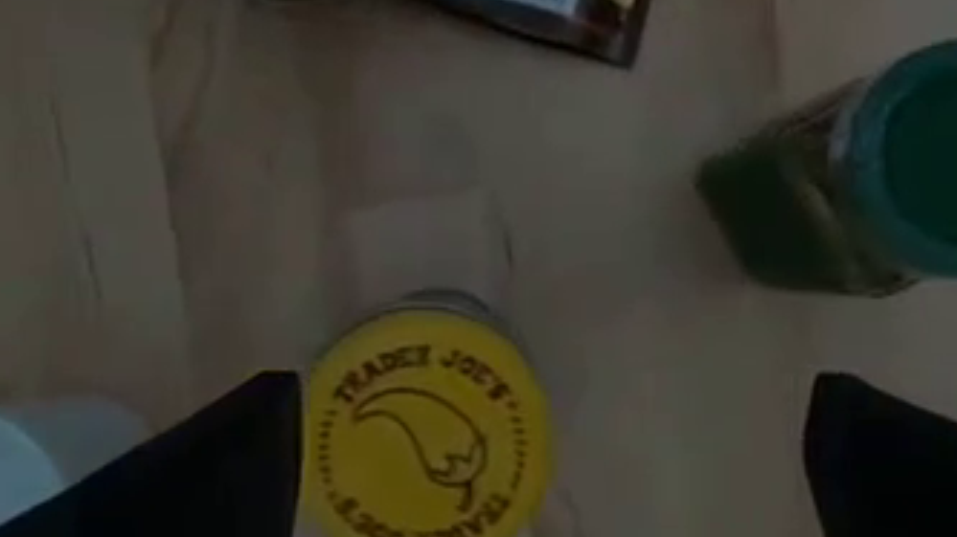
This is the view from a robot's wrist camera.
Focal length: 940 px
Sliding the green-lid jar at (935, 165) straight sideways in the image until it meets the yellow-lid jar at (423, 440), which direction would it travel: left or right?
A) left
B) right
A
If a strip of tape covers one side edge of the picture far enough to hide the yellow-lid jar at (423, 440) but not the green-lid jar at (935, 165), which edge is it on: right or left?
A) right
B) left
B
